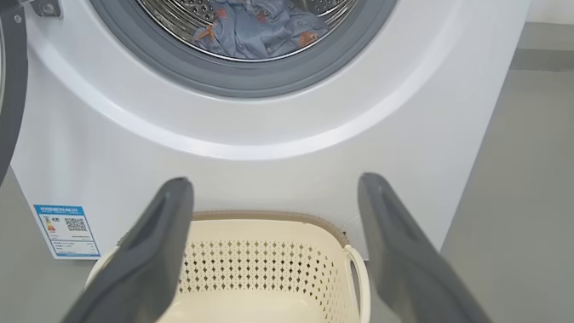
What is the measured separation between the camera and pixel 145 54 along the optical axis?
1.426 feet

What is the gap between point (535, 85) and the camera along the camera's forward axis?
3.746 feet

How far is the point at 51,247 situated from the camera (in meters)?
0.624

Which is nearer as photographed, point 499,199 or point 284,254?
point 284,254

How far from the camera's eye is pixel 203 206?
22.01 inches

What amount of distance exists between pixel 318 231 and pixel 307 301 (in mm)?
122

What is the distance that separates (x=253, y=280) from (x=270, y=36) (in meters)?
0.340

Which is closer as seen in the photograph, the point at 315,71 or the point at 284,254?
the point at 315,71

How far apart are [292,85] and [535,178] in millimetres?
615

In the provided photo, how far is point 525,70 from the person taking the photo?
1.210 m

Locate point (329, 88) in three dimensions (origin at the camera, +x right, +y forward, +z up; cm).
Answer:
(4.8, 47.1, 8.3)

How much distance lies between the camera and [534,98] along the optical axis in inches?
42.78

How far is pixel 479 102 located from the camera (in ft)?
1.526

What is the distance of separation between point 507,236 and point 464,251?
0.290ft

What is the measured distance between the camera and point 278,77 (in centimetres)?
46.3

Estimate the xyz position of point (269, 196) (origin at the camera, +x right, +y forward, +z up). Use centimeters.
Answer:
(-2.3, 55.2, -4.5)

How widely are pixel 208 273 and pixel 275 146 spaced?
0.214 m

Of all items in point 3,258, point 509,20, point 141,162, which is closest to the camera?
point 509,20

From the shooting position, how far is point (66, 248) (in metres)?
0.623

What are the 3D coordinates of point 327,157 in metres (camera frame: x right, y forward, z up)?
(0.049, 0.512, 0.006)

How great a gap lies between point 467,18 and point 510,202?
49.3cm

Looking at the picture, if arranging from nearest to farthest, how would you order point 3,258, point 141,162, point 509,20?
1. point 509,20
2. point 141,162
3. point 3,258

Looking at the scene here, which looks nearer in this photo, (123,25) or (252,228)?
(123,25)
